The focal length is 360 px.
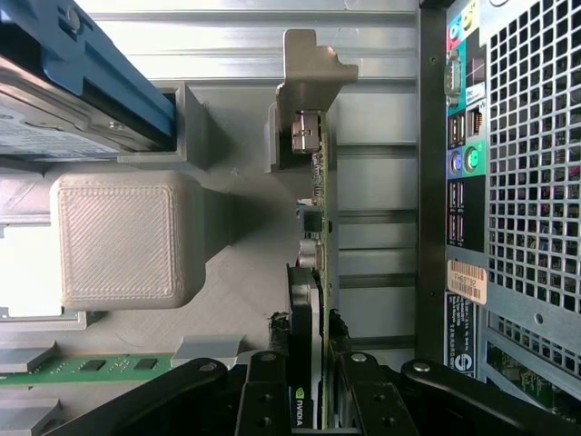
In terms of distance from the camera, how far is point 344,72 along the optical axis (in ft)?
0.301

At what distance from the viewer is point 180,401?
0.087 meters

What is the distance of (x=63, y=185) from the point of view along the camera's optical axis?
0.233 ft

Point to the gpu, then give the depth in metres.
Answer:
(321, 228), 0.140 metres

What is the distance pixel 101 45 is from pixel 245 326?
16.4cm

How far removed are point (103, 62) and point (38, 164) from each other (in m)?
0.132

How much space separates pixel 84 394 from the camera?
0.213 m

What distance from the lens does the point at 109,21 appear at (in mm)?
210

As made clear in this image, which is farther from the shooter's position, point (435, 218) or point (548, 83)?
point (435, 218)

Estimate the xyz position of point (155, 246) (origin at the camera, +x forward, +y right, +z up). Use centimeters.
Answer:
(7.1, -2.7, -0.5)

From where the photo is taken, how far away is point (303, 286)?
0.468ft

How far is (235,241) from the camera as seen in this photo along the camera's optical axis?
21.3 cm

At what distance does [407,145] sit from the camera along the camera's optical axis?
218 millimetres

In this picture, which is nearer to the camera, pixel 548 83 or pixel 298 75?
pixel 298 75

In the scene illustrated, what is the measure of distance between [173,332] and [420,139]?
183 millimetres

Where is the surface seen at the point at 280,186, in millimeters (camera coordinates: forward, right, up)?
(214, -5, 21)

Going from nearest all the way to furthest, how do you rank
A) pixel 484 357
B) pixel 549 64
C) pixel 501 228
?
pixel 549 64, pixel 501 228, pixel 484 357

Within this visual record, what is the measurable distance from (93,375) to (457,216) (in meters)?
0.213
